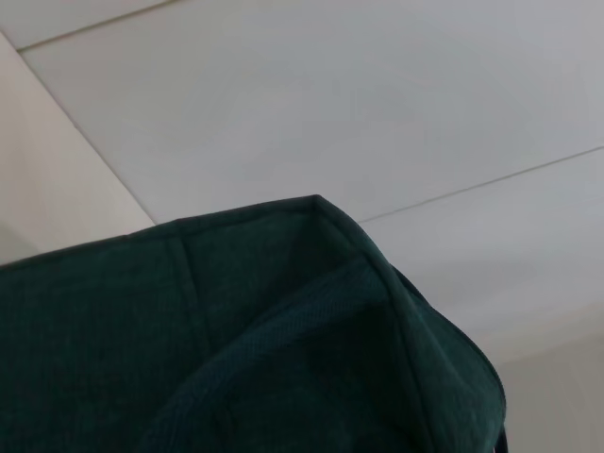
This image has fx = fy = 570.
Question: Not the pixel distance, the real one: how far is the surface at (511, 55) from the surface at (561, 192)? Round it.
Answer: 0.33 m

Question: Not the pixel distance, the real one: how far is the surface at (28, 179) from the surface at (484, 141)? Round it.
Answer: 0.46 m

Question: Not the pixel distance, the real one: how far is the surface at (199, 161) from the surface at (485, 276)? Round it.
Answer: 0.64 m

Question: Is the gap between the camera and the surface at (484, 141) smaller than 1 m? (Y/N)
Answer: Y

